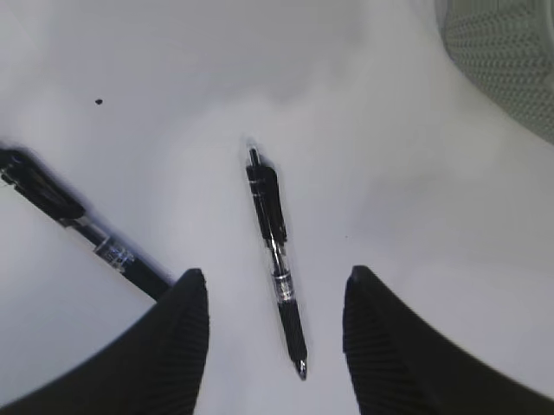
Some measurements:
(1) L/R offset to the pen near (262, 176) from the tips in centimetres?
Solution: Left 0.4 cm.
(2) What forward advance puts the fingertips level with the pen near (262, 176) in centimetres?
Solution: 11.7 cm.
